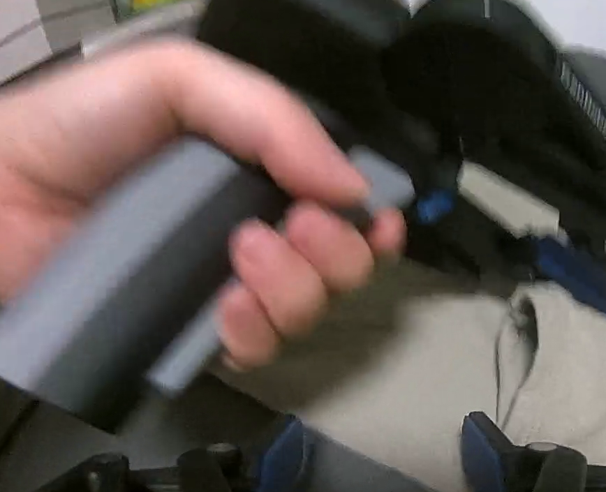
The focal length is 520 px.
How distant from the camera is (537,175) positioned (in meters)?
0.138

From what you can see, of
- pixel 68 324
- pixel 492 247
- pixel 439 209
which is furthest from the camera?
pixel 492 247

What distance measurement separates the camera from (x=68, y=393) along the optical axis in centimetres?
10.3

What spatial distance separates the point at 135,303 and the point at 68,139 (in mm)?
45

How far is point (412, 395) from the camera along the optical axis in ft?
0.586

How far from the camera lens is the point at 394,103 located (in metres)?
0.130

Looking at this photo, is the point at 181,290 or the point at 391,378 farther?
the point at 391,378

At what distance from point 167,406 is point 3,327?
137 mm

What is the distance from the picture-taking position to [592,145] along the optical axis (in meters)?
0.119

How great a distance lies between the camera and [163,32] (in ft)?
1.622

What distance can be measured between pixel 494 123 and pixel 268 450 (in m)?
0.094

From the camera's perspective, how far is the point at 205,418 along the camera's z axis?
0.697ft

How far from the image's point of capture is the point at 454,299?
0.665 ft

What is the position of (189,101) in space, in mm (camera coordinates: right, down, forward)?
(-28, -35, 122)

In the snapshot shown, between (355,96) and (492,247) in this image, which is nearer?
(355,96)

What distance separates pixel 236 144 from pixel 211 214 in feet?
0.058

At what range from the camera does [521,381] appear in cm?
16.1

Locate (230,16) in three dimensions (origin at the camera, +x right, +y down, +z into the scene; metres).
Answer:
(-0.021, -0.061, 0.128)

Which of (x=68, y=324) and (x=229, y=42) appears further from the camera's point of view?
(x=229, y=42)

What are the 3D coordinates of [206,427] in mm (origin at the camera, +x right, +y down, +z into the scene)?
(-42, 75, 208)

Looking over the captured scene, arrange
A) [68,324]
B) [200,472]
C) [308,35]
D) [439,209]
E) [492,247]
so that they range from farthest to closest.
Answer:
1. [492,247]
2. [439,209]
3. [308,35]
4. [68,324]
5. [200,472]

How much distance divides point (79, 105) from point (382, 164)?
84 millimetres

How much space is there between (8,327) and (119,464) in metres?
0.041
